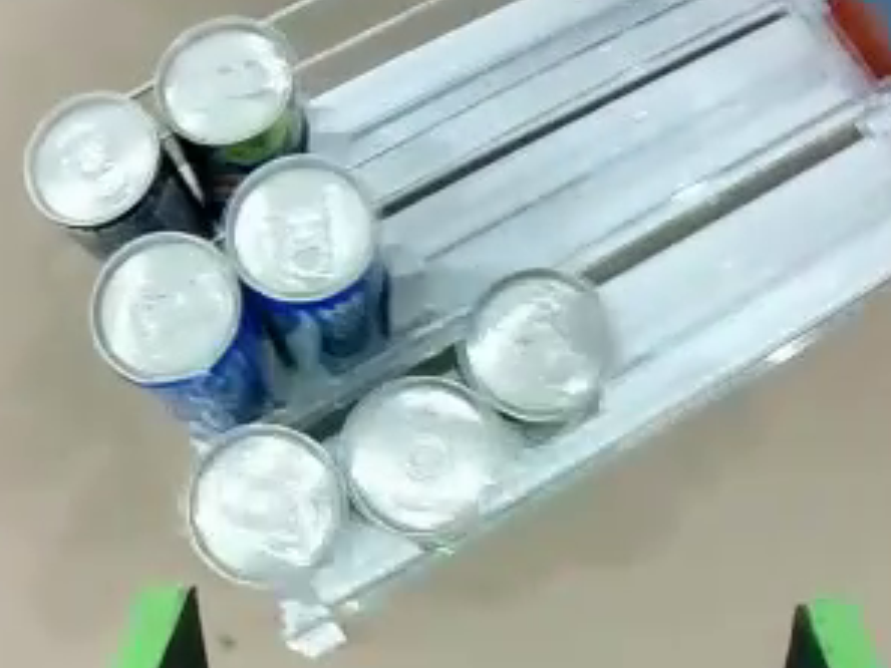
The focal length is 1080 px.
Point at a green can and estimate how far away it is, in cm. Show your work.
Position in the image: (227, 73)
Opposite edges: (175, 136), (294, 72)
Size in pixels = √((294 − 175)² + (136 − 72)²) = 135 px
Actual size ≈ 5.0 cm
Depth = focal length × actual size ÷ size in pixels = 1080 × 5.0 ÷ 135 = 40.0 cm
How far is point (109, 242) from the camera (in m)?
0.390
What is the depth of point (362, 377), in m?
0.482
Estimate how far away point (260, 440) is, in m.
0.338
